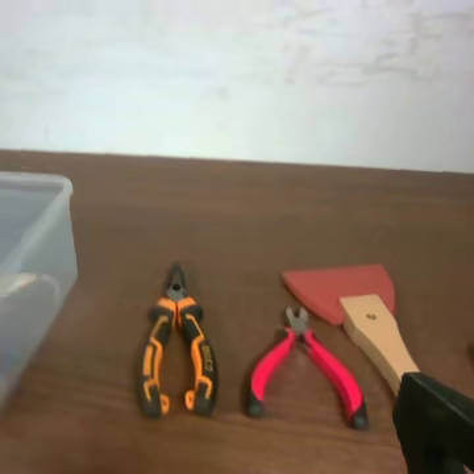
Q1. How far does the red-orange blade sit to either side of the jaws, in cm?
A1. 12.0 to the right

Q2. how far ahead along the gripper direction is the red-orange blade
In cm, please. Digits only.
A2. 25.6

